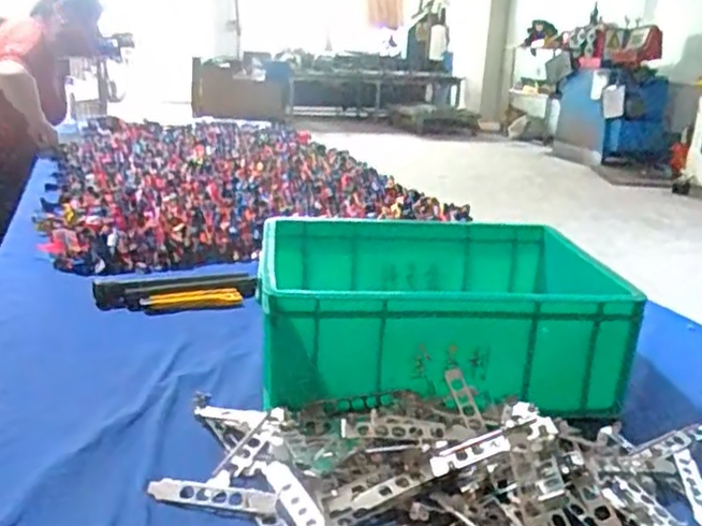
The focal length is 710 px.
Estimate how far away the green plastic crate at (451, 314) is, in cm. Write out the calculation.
Edge pixels: (261, 311), (641, 324)
Physical size ≈ 46.9 cm
Size in pixels = √((641 - 261)² + (324 - 311)²) = 380 px
Depth = focal length · physical size / size in pixels = 710 · 46.9 / 380 = 87.6 cm
